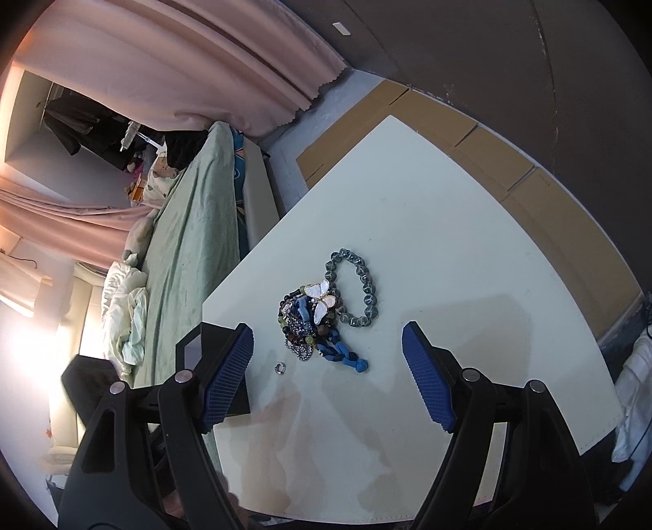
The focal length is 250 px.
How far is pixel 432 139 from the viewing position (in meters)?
0.754

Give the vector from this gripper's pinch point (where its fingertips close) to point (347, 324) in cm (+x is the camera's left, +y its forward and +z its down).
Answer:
(-1.7, 8.6, 1.9)

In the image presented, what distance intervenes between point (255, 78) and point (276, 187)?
712 millimetres

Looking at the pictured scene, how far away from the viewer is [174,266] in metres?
0.677

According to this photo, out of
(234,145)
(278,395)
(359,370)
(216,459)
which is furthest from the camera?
(234,145)

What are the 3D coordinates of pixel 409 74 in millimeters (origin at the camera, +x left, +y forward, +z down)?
(-341, 780, -771)

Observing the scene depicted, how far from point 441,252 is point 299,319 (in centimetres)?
13.9

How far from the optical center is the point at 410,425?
0.145 metres

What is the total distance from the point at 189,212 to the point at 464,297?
2.938 feet

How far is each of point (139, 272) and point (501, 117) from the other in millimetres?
1712

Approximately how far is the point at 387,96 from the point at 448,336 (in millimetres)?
1208

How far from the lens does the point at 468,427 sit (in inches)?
1.96

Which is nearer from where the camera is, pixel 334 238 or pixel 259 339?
pixel 334 238

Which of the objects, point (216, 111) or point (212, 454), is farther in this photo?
point (216, 111)

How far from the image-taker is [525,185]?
0.498 meters

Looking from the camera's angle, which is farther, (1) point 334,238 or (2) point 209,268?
(2) point 209,268

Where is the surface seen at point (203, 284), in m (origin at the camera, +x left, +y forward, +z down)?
(0.270, 0.499, 0.051)

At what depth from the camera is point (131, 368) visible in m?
0.834

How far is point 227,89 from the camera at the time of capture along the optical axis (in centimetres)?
115.6

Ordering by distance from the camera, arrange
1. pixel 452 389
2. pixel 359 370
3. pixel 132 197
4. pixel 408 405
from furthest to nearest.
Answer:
pixel 132 197, pixel 359 370, pixel 408 405, pixel 452 389

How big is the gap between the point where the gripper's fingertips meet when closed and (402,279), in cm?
9.0

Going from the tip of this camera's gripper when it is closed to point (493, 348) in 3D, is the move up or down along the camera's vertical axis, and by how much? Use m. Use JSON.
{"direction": "down", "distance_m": 0.020}

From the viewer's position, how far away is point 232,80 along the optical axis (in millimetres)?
1097

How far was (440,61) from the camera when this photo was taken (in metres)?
0.517

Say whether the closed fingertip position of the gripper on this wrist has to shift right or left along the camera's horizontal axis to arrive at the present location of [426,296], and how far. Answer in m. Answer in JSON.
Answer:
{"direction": "right", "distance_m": 0.073}

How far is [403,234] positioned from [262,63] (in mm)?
1466

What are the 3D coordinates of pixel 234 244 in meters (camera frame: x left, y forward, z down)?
(0.257, 0.662, -0.047)
